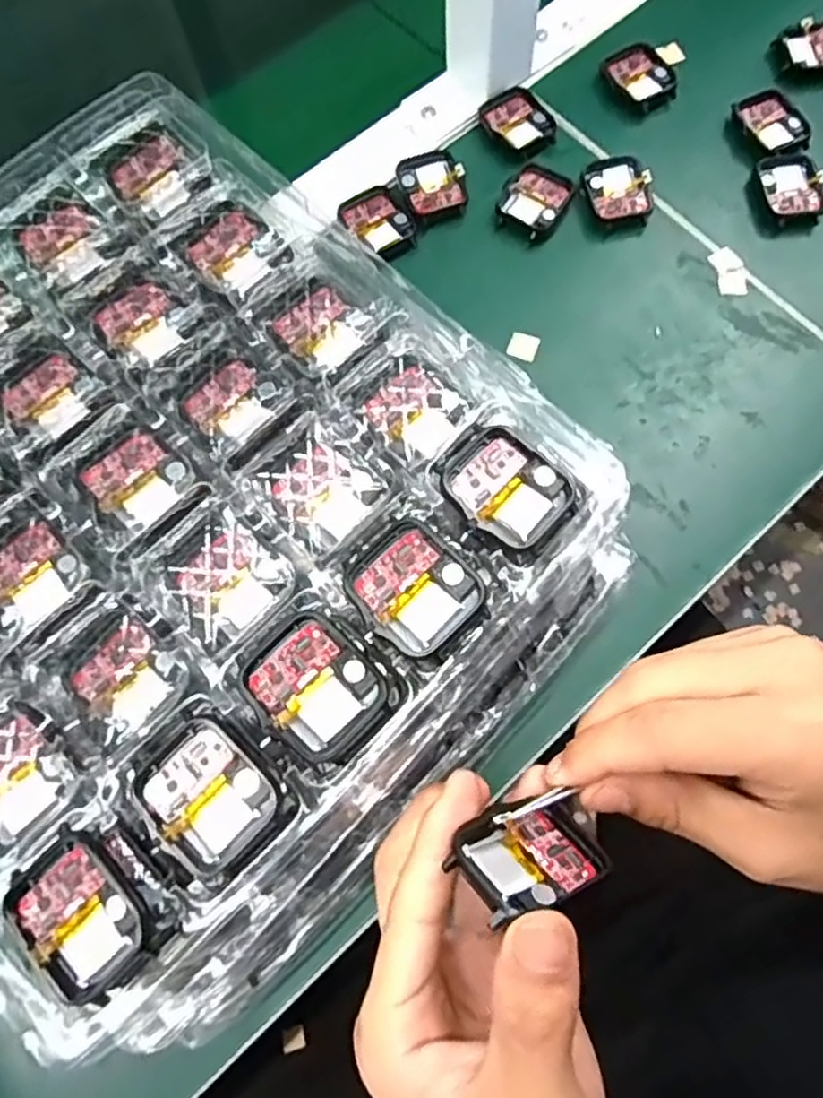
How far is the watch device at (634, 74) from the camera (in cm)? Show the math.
Edge pixels: (621, 49), (658, 107)
Physical span ≈ 4.4 cm
Span in pixels = √((658 − 621)² + (107 − 49)²) = 69 px
Focal length ≈ 710 px
Distance = focal length × physical span ÷ span in pixels = 710 × 4.4 ÷ 69 = 45.3 cm
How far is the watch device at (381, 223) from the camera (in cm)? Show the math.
Edge pixels: (357, 194), (404, 252)
Physical span ≈ 4.4 cm
Span in pixels = √((404 − 357)² + (252 − 194)²) = 75 px
Distance = focal length × physical span ÷ span in pixels = 710 × 4.4 ÷ 75 = 41.7 cm
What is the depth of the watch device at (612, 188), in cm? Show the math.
Edge pixels: (581, 191), (652, 191)
Physical span ≈ 4.2 cm
Span in pixels = 652 − 581 = 71 px
Distance = focal length × physical span ÷ span in pixels = 710 × 4.2 ÷ 71 = 42.0 cm
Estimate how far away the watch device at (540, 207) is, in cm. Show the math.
Edge pixels: (567, 178), (530, 241)
Physical span ≈ 4.4 cm
Span in pixels = √((567 − 530)² + (241 − 178)²) = 73 px
Distance = focal length × physical span ÷ span in pixels = 710 × 4.4 ÷ 73 = 42.8 cm
